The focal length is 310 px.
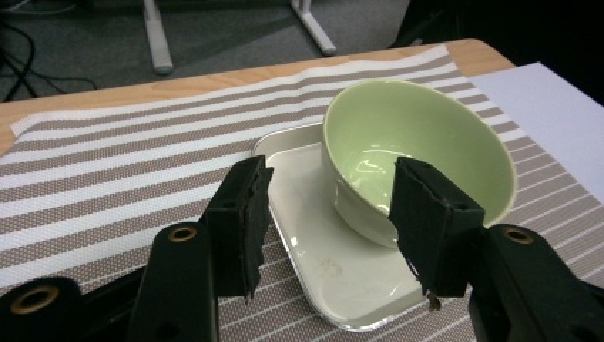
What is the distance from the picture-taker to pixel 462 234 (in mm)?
66

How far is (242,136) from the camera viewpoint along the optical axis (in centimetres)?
26.0

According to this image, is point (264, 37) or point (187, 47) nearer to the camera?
point (187, 47)

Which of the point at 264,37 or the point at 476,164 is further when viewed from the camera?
the point at 264,37

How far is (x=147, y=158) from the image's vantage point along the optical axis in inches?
9.15

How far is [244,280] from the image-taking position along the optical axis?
0.08 meters

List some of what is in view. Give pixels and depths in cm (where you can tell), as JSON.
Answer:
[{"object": "green bowl", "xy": [419, 153]}, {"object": "white square dish", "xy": [314, 241], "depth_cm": 20.9}]

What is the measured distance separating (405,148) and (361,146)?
37mm

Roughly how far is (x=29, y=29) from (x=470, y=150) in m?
1.72

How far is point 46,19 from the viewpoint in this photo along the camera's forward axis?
1.32 metres

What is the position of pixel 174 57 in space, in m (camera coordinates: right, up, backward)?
(-0.534, 0.476, -1.287)

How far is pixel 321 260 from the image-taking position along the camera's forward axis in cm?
20.2

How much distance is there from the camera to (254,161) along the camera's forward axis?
104 mm

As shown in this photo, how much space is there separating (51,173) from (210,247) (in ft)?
0.69

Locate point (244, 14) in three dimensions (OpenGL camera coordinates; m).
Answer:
(-0.295, 0.798, -1.568)

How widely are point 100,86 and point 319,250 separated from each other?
1268 mm

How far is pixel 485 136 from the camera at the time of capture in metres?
0.21

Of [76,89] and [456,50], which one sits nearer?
[456,50]
